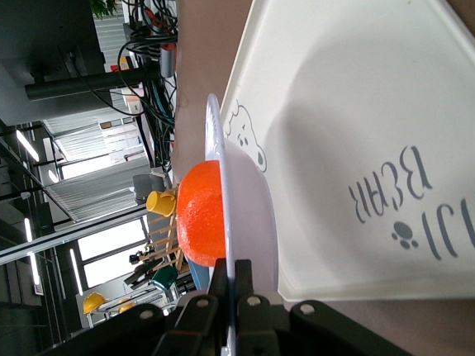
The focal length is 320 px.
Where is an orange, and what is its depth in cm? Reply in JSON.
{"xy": [200, 205], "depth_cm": 19.8}
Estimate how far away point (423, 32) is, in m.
0.160
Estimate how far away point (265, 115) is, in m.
0.347
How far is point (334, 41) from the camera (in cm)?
22.0
